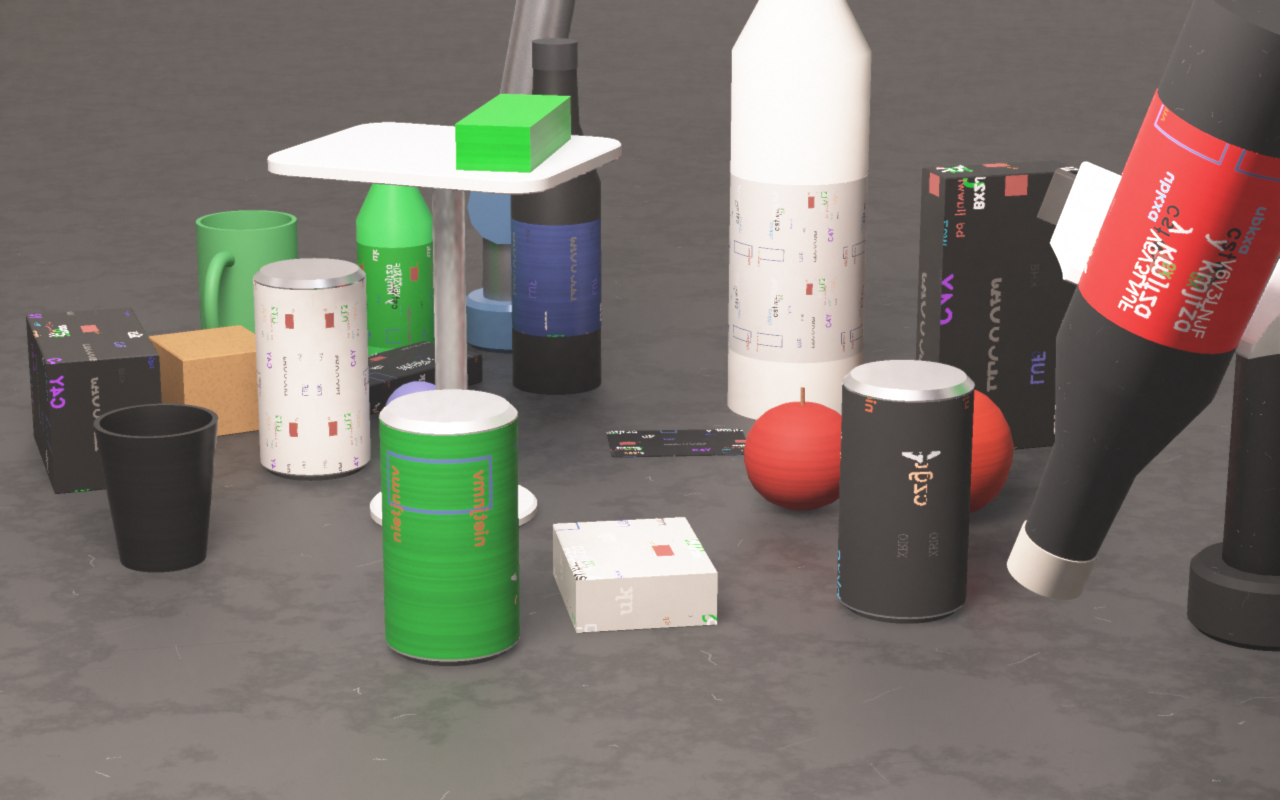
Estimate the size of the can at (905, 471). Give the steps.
Real size ~ 13.3 cm
Endpoints: (900, 623), (909, 360)
Size in the image = sqrt((909 - 900)**2 + (623 - 360)**2) = 263 px
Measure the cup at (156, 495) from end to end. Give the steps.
Real size ~ 9.5 cm
Endpoints: (156, 404), (156, 572)
Size in the image = 572 - 404 = 168 px
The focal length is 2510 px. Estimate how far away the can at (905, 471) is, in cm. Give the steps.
Distance from the camera = focal length * real size / size in the image = 2510 * 13.3 / 263 = 126.9 cm
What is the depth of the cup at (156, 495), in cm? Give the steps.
Distance from the camera = focal length * real size / size in the image = 2510 * 9.5 / 168 = 141.9 cm
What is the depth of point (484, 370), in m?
1.73
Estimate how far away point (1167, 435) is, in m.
0.89
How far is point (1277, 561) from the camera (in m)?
1.23
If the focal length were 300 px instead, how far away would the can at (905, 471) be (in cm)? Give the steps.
Distance from the camera = focal length * real size / size in the image = 300 * 13.3 / 263 = 15.2 cm
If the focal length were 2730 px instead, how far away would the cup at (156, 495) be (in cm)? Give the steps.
Distance from the camera = focal length * real size / size in the image = 2730 * 9.5 / 168 = 154.4 cm
